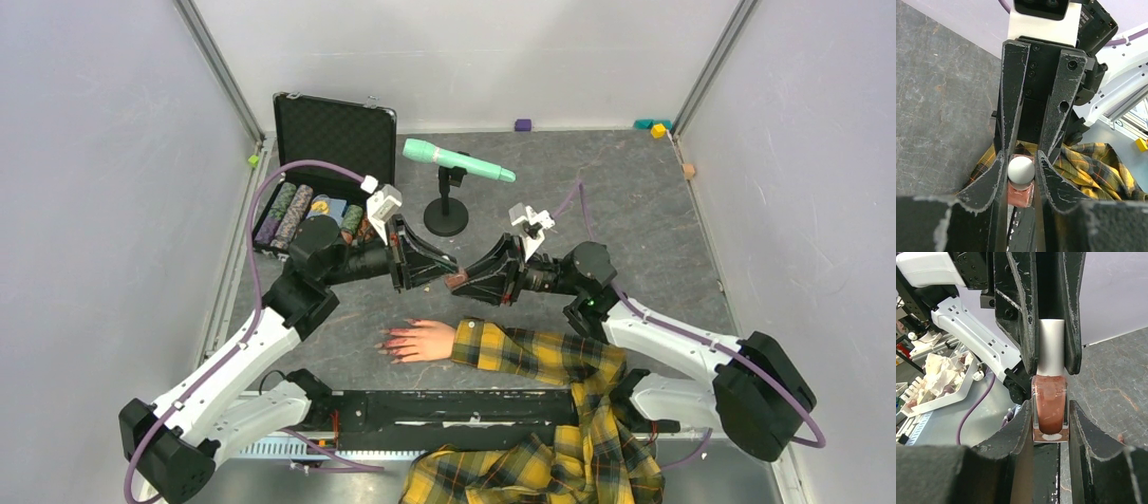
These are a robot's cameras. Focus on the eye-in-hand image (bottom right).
estimated depth of the polish bottle at column 1049, row 414: 11.8 centimeters
distance from pixel column 1109, row 329 to pixel column 1023, row 427: 71.4 centimeters
distance camera to pixel column 960, row 351: 109.1 centimeters
depth reading for pixel column 1117, row 356: 57.7 centimeters
